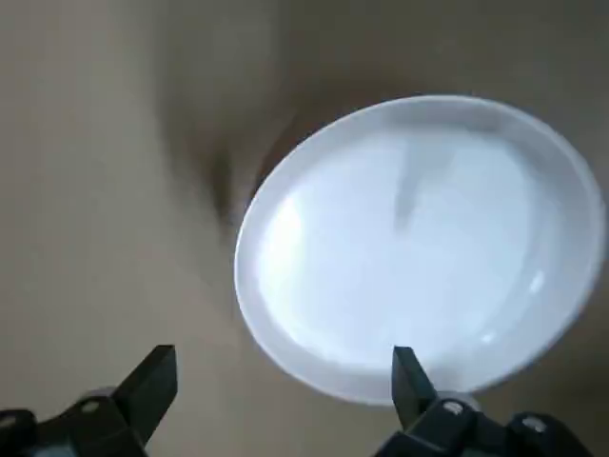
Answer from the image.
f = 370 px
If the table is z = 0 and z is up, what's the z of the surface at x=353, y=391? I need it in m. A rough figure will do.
It's 0.02 m up.
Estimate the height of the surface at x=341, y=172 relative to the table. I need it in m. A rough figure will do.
It's 0.00 m up.
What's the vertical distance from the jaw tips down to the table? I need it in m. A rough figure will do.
The drop is 0.08 m.
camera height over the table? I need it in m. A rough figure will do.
The camera is at 0.20 m.
